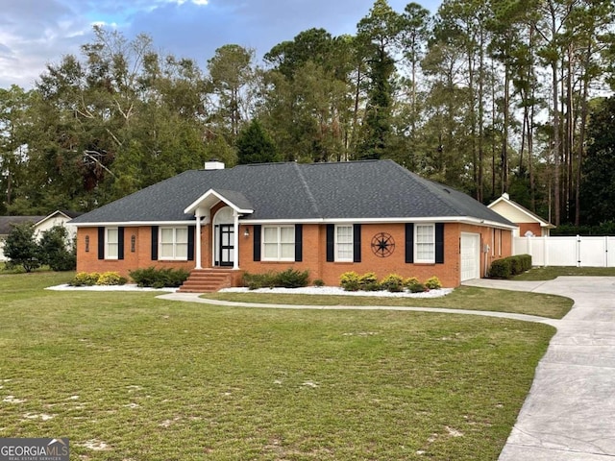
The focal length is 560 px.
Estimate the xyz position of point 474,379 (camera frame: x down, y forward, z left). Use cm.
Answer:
(209, 791, -234)

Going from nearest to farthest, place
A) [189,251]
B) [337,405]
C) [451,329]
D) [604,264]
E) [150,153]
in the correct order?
[337,405] → [451,329] → [189,251] → [604,264] → [150,153]

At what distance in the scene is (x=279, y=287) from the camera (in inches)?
852

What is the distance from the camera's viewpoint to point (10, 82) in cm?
6688

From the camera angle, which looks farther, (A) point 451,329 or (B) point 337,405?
(A) point 451,329

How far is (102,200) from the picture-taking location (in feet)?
153

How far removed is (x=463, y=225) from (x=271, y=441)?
1729 cm

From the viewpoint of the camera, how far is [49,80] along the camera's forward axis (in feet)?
169

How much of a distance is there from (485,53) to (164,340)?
43568mm

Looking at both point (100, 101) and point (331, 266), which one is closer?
point (331, 266)

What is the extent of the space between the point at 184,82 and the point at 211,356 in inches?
1766

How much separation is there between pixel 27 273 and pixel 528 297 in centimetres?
2684

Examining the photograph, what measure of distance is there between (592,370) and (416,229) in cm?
1281

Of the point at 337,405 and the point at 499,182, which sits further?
the point at 499,182

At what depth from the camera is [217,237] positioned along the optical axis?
23.8 meters

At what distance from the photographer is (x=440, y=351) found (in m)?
9.81

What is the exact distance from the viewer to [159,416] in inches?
245

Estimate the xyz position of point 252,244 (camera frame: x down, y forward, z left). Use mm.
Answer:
(570, 23109, 2261)

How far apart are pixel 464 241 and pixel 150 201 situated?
14153mm

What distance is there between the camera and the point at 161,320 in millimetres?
13625

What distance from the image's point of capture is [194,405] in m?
6.63

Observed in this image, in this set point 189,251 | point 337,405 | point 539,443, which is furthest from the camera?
point 189,251

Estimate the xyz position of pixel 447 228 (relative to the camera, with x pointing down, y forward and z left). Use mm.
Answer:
(-87, 20547, -5086)
